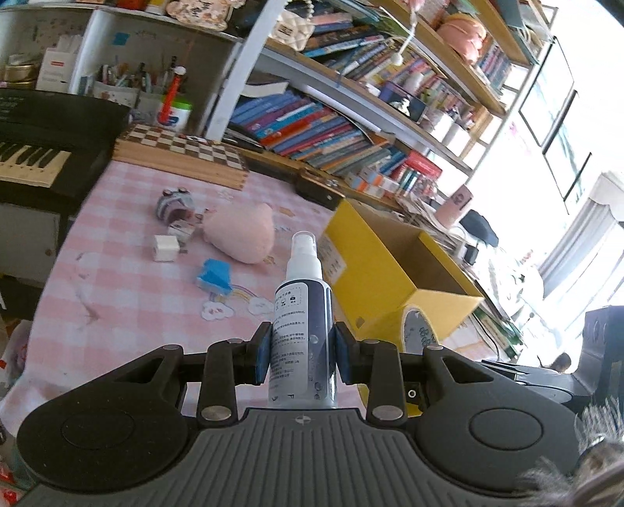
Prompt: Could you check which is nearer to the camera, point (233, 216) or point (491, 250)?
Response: Point (233, 216)

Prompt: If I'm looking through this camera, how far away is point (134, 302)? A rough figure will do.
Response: Approximately 27 centimeters

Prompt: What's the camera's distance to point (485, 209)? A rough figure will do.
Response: Approximately 162 centimeters

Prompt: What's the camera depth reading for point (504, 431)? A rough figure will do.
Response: Approximately 4 centimeters

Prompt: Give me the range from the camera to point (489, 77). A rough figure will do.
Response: Approximately 78 centimeters

